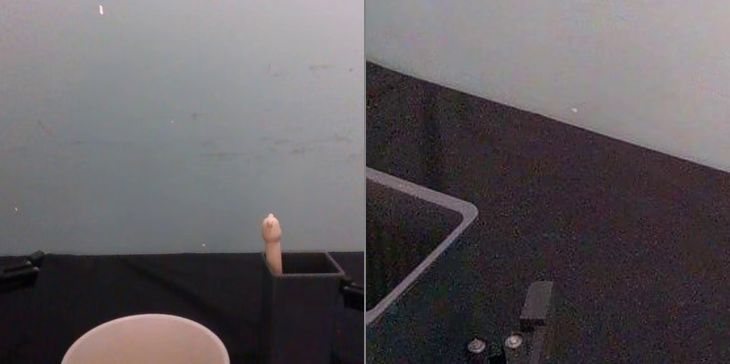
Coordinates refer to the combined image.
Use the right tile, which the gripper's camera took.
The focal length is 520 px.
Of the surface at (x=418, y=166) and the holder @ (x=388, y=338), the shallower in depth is the holder @ (x=388, y=338).
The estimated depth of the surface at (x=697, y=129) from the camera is 422 mm.
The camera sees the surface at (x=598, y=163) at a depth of 415 mm.
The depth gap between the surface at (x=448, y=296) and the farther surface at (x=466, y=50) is 335 mm.
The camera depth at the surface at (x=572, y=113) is 474 mm.
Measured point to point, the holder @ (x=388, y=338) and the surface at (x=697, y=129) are 339 mm apart.
